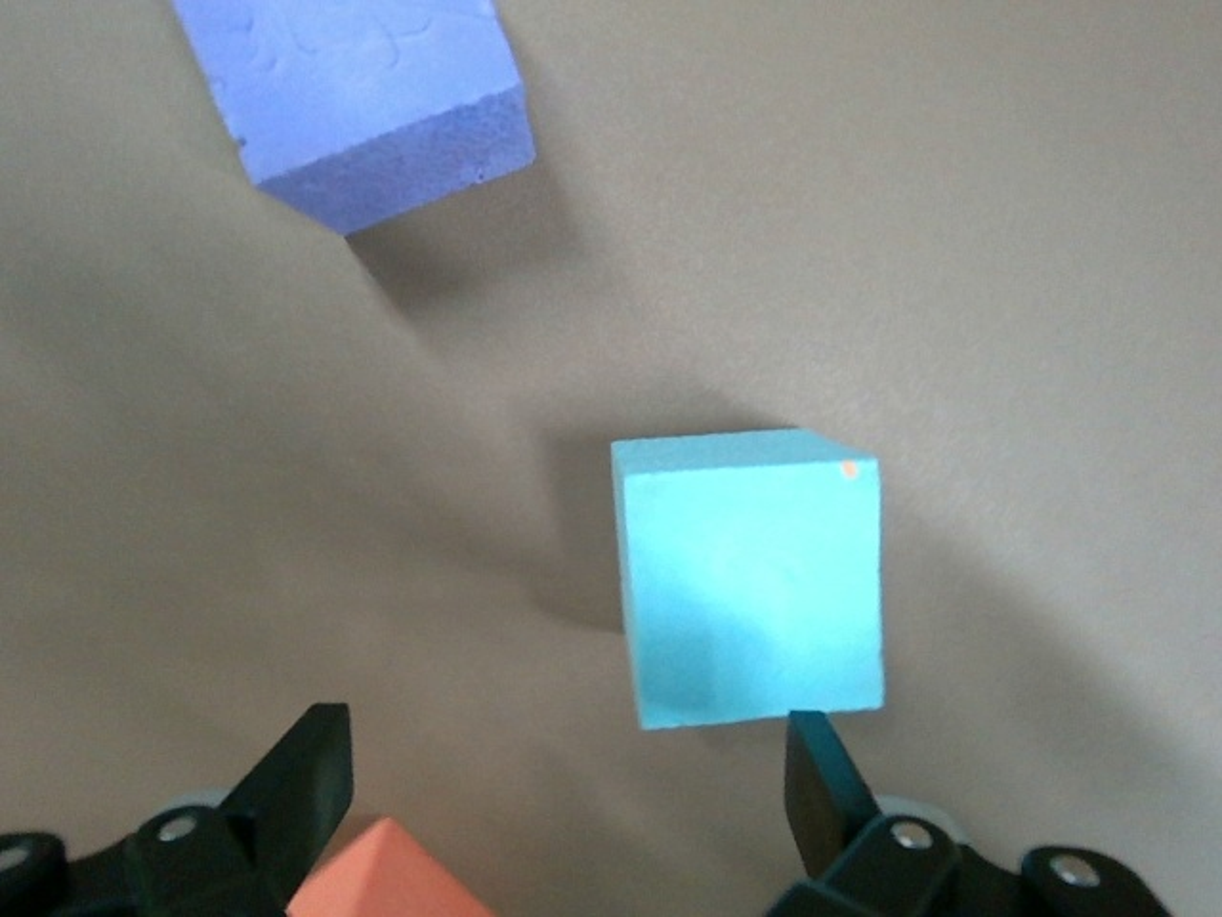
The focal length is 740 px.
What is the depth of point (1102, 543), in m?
0.236
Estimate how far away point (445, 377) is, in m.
0.216
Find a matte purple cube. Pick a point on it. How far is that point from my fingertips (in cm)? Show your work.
Where the fingertips would meet: at (570, 746), depth ≈ 16.4 cm
Matte purple cube: at (363, 100), depth ≈ 14.5 cm
Forward = object depth − fingertip depth = 14.5 − 16.4 = -1.9 cm
Right of the fingertips ≈ -4.0 cm
Down from the fingertips ≈ -13.4 cm
Total distance = √(forward² + right² + down²) = √((-1.9)² + (-4.0)² + (-13.4)²) = 14.1 cm
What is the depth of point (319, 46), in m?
0.143
